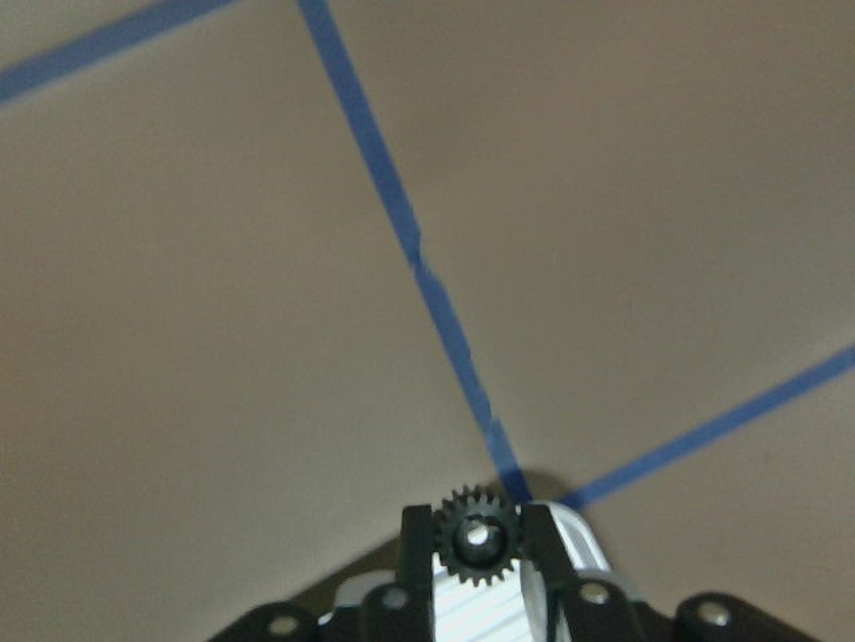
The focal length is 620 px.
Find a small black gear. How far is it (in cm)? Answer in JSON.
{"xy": [478, 534], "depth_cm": 14.3}
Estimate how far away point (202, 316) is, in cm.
24.7
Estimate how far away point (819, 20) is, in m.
0.25
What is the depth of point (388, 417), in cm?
26.5
